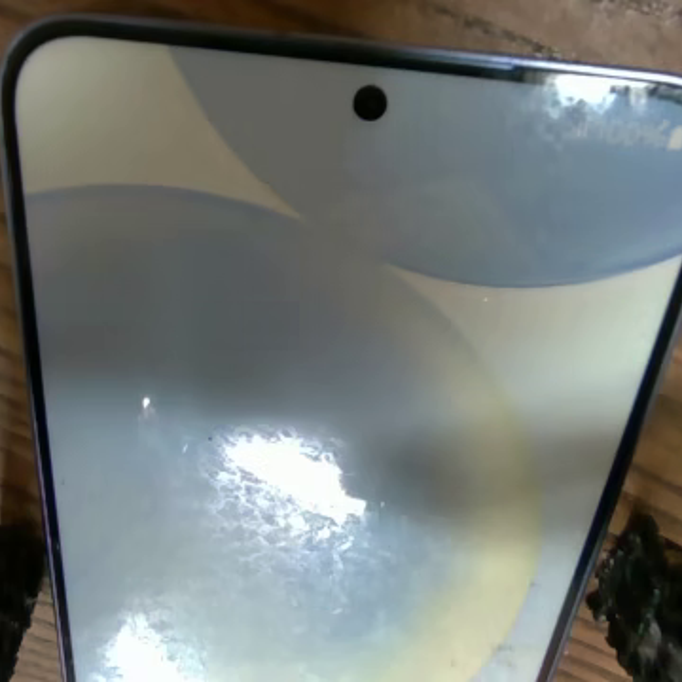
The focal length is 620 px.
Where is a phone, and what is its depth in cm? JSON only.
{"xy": [360, 239], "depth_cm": 7.5}
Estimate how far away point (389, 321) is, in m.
0.079
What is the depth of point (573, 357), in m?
0.081
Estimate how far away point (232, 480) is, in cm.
8.7
